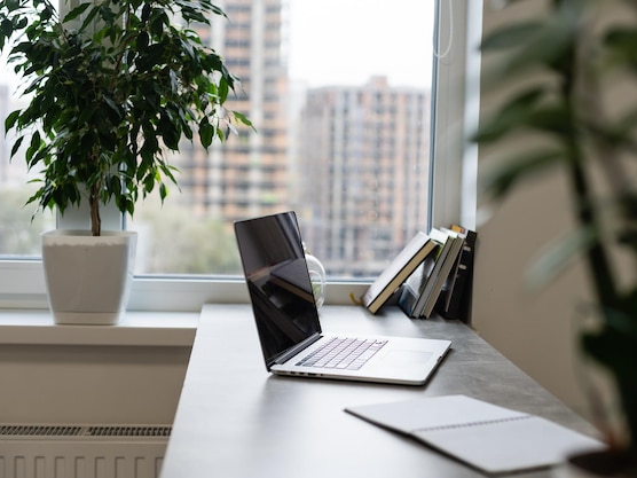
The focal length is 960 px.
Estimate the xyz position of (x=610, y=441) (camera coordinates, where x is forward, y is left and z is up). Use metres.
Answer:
(0.72, -0.22, -0.15)

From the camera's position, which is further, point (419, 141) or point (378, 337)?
point (419, 141)

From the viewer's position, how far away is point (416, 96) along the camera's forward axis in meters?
2.73

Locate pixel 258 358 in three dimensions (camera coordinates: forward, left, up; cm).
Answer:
(187, 12, -23)

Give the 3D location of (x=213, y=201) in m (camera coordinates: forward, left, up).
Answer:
(2.69, 0.29, 0.11)

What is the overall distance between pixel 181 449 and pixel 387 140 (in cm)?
162

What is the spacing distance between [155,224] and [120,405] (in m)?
0.50

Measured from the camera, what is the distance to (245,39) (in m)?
2.69

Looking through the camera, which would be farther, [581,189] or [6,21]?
[6,21]

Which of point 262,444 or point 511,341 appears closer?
point 262,444

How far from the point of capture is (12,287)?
8.60 ft

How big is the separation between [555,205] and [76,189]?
1205 millimetres

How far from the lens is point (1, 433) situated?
2.47 metres

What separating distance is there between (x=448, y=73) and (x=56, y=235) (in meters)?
1.17

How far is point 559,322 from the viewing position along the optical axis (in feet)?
8.09

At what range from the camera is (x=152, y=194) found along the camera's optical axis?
266cm

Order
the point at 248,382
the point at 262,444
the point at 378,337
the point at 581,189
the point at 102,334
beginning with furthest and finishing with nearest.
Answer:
the point at 102,334 → the point at 378,337 → the point at 248,382 → the point at 262,444 → the point at 581,189

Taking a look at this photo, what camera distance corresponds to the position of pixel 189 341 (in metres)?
2.43

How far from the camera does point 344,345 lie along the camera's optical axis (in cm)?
194

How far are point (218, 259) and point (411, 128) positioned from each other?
2.18 feet

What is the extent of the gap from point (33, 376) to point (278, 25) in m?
1.16

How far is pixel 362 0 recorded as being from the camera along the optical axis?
8.84 ft

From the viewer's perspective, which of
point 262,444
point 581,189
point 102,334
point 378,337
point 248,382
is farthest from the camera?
point 102,334
